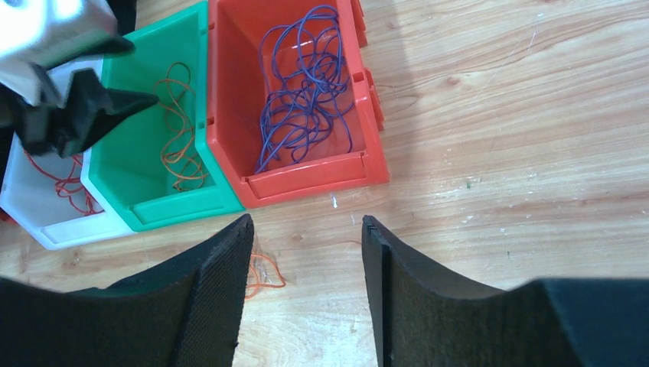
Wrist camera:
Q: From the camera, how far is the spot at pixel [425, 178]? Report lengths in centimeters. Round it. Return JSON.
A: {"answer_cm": 26}
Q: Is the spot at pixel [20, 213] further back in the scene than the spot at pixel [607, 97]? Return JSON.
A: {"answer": true}
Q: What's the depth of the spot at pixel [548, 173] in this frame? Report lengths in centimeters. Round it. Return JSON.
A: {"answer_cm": 23}
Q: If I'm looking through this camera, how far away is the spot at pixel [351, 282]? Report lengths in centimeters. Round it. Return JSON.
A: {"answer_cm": 26}
